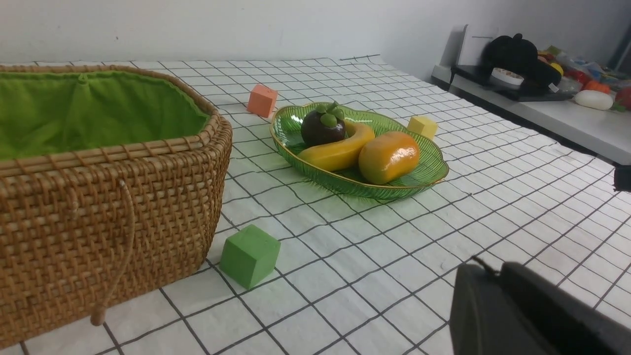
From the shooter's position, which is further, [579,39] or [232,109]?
[579,39]

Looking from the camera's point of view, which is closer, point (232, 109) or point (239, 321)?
point (239, 321)

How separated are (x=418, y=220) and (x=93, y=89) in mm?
389

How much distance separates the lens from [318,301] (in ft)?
1.30

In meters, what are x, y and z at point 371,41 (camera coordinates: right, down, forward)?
(0.144, -0.389, 1.222)

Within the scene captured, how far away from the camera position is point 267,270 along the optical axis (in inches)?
15.91

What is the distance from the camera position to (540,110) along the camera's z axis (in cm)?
131.8

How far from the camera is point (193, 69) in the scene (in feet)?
2.82

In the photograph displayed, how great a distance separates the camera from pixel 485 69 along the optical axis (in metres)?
1.57

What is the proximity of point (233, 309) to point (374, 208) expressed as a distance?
25.3cm

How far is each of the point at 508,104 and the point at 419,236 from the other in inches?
38.88

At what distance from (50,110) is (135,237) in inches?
6.50

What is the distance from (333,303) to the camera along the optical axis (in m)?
0.40

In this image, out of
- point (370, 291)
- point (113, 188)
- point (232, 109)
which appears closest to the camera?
point (113, 188)

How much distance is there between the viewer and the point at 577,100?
4.966 feet

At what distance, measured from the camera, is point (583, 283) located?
52.2 cm

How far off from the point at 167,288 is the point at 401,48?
1.15 meters

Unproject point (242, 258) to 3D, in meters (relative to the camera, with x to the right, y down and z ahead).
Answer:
(-0.065, 0.064, 0.380)

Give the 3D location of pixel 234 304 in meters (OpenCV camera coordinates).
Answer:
(-0.070, 0.102, 0.371)

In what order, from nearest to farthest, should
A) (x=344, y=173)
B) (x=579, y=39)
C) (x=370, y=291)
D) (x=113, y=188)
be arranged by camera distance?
1. (x=113, y=188)
2. (x=370, y=291)
3. (x=344, y=173)
4. (x=579, y=39)

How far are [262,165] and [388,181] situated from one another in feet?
0.55

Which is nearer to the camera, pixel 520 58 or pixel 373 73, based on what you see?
pixel 373 73

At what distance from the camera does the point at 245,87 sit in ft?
2.78
